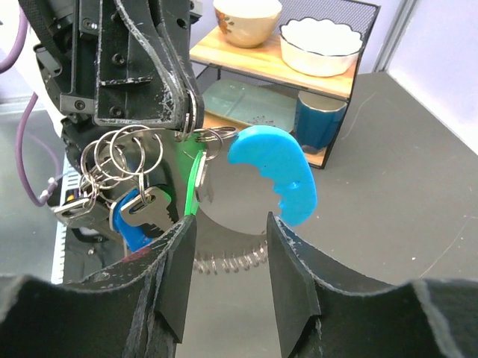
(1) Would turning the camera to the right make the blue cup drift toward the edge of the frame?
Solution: No.
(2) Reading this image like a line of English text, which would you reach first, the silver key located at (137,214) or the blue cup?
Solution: The silver key.
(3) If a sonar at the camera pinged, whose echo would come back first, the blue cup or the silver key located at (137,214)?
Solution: The silver key.
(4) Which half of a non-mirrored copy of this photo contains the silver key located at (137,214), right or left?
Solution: Left.
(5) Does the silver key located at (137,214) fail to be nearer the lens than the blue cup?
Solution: No.
